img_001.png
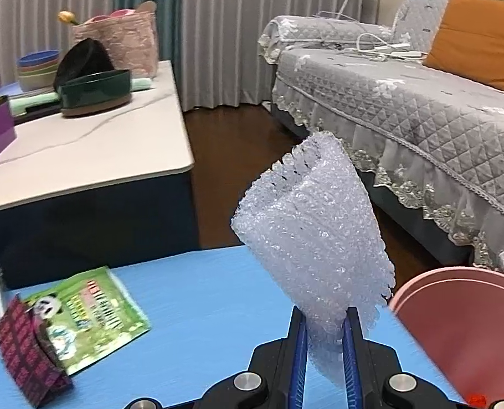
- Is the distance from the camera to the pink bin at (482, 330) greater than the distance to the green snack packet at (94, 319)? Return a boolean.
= true
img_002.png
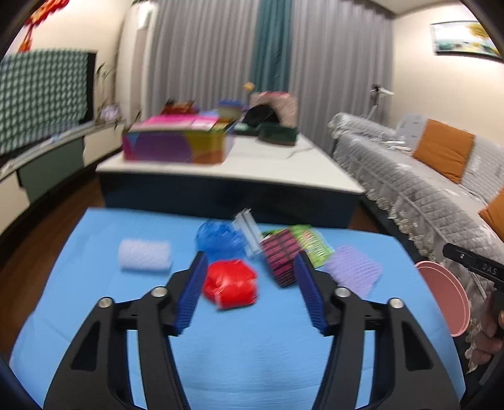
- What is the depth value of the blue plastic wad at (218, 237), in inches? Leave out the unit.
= 10.8
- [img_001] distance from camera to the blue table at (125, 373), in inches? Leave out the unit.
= 9.0
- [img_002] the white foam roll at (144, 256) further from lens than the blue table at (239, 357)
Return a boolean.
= true
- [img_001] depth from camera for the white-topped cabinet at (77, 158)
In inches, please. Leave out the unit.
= 13.6
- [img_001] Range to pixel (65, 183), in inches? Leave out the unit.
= 11.5
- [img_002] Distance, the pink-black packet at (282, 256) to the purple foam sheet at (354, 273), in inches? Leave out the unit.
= 5.1
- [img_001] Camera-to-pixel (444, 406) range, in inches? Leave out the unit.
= 2.2
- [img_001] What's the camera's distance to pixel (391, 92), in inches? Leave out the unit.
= 30.6
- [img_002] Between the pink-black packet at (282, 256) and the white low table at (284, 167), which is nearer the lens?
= pink-black packet
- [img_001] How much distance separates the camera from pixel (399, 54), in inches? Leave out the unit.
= 55.0
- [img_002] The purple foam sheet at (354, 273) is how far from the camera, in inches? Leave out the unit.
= 10.7
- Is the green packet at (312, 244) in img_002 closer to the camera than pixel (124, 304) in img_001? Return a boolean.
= false
